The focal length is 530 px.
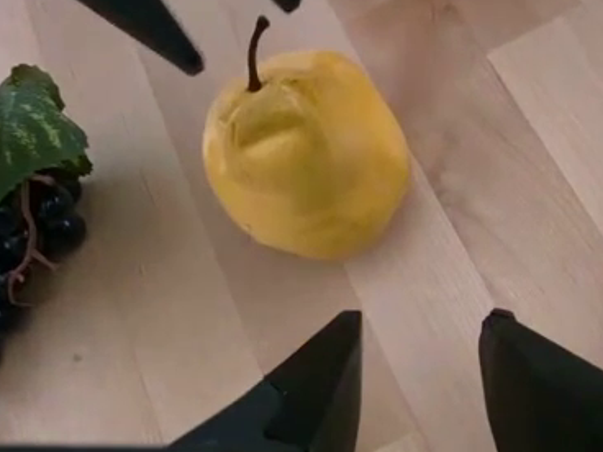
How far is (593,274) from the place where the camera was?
0.182 metres

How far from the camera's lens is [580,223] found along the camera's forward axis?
0.621 feet

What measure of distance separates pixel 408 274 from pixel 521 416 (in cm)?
12.8

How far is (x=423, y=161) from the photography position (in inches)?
8.49

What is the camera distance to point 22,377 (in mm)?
242

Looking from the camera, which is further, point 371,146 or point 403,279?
point 403,279

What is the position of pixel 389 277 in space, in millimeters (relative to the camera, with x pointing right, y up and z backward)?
(35, -20, -206)

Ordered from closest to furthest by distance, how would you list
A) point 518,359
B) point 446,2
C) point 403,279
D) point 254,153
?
1. point 518,359
2. point 254,153
3. point 403,279
4. point 446,2

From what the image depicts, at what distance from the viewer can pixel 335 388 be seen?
0.223 feet

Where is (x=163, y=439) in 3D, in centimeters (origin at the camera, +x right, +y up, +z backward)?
(-5.4, -8.5, -21.5)

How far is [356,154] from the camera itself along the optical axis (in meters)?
0.176

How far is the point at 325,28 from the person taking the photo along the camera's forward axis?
0.248 metres

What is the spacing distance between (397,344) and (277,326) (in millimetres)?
49

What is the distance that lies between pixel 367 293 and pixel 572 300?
0.077m

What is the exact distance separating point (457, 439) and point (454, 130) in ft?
0.400

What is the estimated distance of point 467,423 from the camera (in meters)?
0.182

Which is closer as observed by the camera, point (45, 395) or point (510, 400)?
point (510, 400)

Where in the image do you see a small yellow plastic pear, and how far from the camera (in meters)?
(305, 153), 0.171 meters
